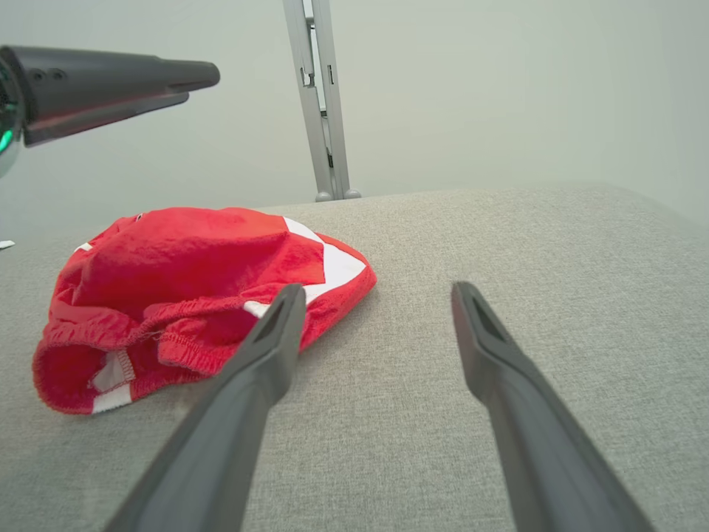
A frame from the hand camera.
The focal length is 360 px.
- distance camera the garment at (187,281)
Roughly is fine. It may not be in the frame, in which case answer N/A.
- The camera is 24 centimetres from the garment at (187,281).
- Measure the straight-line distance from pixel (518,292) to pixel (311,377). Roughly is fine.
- Somewhere around 17 centimetres.
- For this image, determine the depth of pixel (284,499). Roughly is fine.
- About 19 centimetres from the camera.
